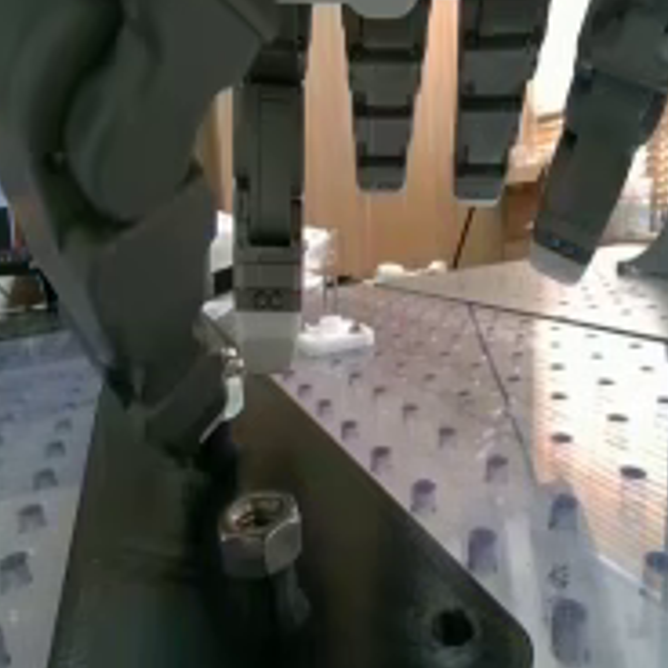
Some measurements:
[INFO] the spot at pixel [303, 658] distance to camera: 0.07 m.
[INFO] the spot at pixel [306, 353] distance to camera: 0.27 m.
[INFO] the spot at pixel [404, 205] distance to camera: 2.95 m.
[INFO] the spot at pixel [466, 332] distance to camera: 0.29 m.
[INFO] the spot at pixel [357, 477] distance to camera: 0.12 m.
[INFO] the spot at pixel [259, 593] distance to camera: 0.08 m.
